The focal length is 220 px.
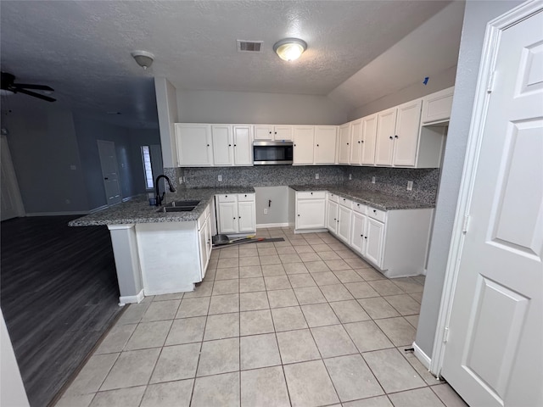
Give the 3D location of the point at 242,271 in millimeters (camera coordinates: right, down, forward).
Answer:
(-378, 882, 2781)

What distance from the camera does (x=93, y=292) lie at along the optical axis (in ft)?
7.82

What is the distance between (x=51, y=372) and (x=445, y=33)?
4210 millimetres

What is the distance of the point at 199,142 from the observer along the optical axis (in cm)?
375

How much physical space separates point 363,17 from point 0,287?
4753mm

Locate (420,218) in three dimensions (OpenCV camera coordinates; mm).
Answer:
(1740, 174, 2518)

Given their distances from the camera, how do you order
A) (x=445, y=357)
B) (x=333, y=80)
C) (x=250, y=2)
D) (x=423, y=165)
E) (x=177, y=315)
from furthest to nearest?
(x=333, y=80), (x=423, y=165), (x=177, y=315), (x=250, y=2), (x=445, y=357)

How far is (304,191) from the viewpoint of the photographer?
154 inches

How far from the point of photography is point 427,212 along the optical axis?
2.50 m

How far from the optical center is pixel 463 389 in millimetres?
1262

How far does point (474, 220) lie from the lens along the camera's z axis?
1.16 meters

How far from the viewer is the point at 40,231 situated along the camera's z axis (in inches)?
172

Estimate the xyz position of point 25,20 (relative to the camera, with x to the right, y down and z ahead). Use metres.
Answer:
(-2.17, -1.61, 1.89)

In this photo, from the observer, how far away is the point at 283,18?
190 cm

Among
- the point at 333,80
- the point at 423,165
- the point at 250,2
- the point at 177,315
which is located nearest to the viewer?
the point at 250,2

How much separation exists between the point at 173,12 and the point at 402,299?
341 centimetres

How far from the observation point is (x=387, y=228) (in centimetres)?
251

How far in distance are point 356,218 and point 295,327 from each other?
5.91 ft

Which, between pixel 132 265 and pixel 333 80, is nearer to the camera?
pixel 132 265

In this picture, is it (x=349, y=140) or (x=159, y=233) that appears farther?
(x=349, y=140)

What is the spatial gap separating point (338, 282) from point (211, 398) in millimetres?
1688

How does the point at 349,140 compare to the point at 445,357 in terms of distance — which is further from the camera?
the point at 349,140

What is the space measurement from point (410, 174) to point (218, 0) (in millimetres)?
2783
